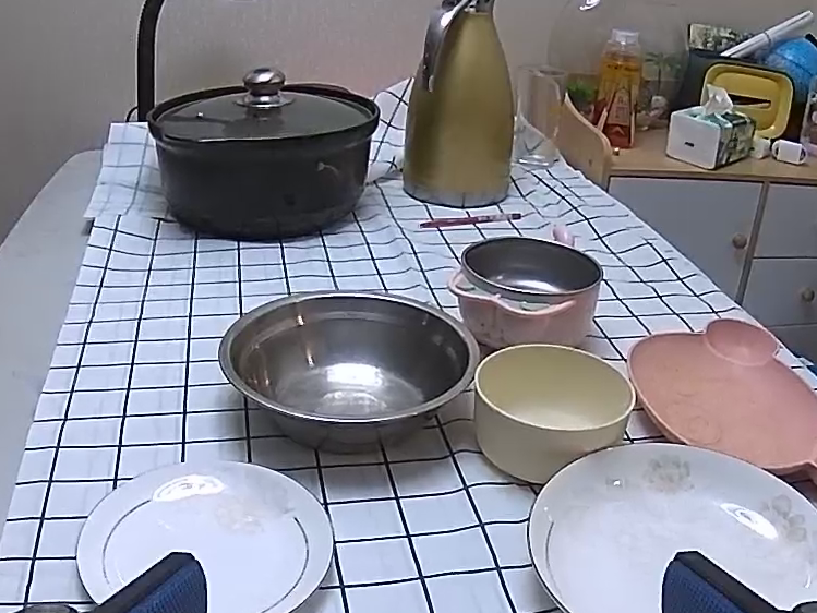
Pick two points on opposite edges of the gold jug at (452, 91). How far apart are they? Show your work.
Physical span ≈ 12.7 cm
Edges: (410, 89), (514, 96)
Span in pixels = √((514 - 410)² + (96 - 89)²) = 104 px
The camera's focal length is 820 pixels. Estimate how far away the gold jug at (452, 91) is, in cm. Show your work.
Distance from the camera = focal length · physical span / span in pixels = 820 · 12.7 / 104 = 100.1 cm
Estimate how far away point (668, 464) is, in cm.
53.2
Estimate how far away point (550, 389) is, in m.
0.60
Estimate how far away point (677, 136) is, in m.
1.17
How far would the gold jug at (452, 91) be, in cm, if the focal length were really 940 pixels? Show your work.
Distance from the camera = focal length · physical span / span in pixels = 940 · 12.7 / 104 = 114.8 cm
